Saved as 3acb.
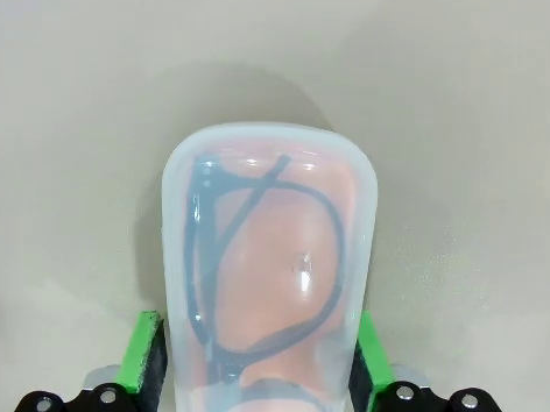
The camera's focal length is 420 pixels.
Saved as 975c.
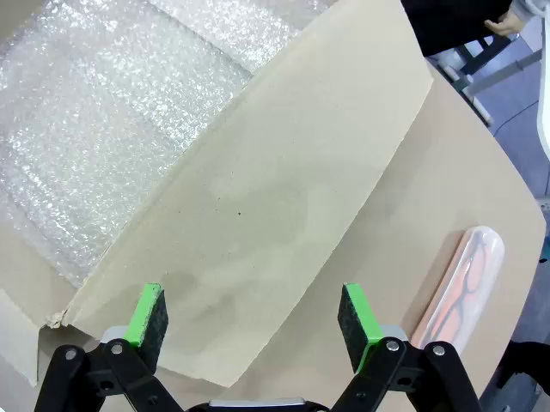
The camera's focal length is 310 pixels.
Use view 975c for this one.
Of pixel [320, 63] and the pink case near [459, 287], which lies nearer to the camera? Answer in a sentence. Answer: Of pixel [320, 63] and the pink case near [459, 287], the shallower in depth is pixel [320, 63].
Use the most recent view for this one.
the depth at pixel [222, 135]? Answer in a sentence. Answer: Along the camera's viewing axis, pixel [222, 135] is 151 millimetres out.
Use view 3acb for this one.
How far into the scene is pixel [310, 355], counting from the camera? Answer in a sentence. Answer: Measured from the camera, pixel [310, 355] is 129 millimetres away.
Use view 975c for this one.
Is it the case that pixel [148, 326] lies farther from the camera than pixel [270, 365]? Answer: no
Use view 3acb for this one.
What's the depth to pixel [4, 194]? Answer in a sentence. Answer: The camera is separated from pixel [4, 194] by 140 millimetres.
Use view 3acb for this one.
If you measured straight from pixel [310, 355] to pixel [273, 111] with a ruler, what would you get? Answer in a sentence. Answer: The distance from pixel [310, 355] to pixel [273, 111] is 79 millimetres.
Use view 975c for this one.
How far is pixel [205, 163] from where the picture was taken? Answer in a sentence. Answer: The photo places pixel [205, 163] at a depth of 148 millimetres.
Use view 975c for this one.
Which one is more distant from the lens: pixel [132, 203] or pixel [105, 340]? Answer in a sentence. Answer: Depth comparison of pixel [132, 203] and pixel [105, 340]: the farther is pixel [132, 203].
